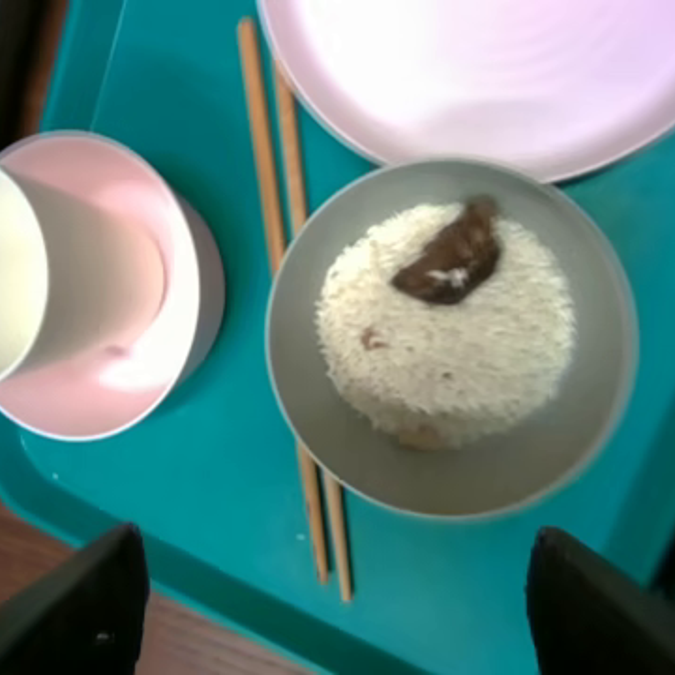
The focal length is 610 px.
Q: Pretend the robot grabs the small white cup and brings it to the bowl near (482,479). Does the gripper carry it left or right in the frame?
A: right
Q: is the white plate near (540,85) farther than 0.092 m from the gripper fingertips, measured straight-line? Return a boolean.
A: true
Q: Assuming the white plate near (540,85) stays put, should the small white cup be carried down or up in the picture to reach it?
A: up
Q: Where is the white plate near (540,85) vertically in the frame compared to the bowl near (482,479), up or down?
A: up
